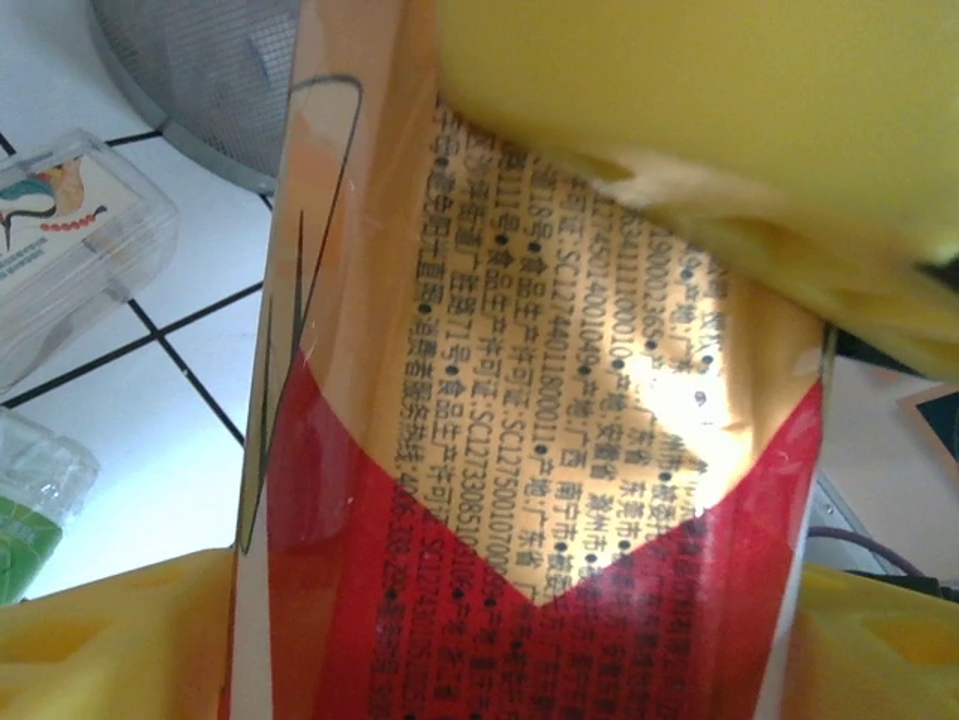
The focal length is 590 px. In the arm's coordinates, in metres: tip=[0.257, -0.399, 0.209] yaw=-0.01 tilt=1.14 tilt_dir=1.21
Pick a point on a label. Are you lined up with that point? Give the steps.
Label: at (32, 536)
Going straight down, the gripper lands at: (485, 579)
Error right in the image ≈ -0.062 m
Error up in the image ≈ 0.029 m
Image right, in the arm's axes = (cos(yaw), sin(yaw)) = (cos(-0.01), sin(-0.01)) = (1.000, -0.010)
Image up, in the arm's axes = (-sin(yaw), cos(yaw)) = (0.010, 1.000)
Move = error right × image right + error up × image up = -0.062 × (1.000, -0.010) + 0.029 × (0.010, 1.000) = (-0.062, 0.030) m
Goal = tip + move = (0.257, -0.399) + (-0.062, 0.030) = (0.195, -0.369) m
Distance to move = √((-0.062)² + 0.030²) = 0.069 m
Lined up (within 0.02 m)? 0.069 ≥ 0.02, so no
